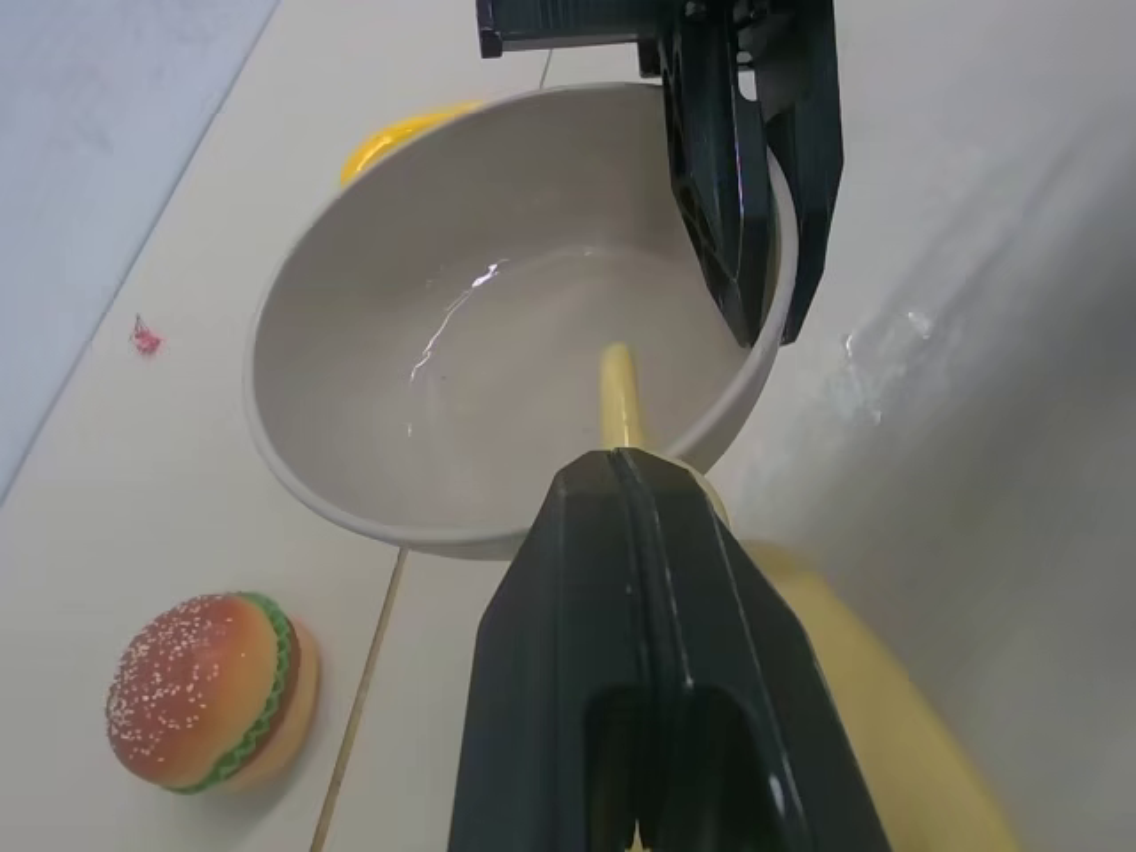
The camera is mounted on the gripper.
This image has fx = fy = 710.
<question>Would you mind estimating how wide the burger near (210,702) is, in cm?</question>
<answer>9.3 cm</answer>
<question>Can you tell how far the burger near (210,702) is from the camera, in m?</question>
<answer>0.304 m</answer>
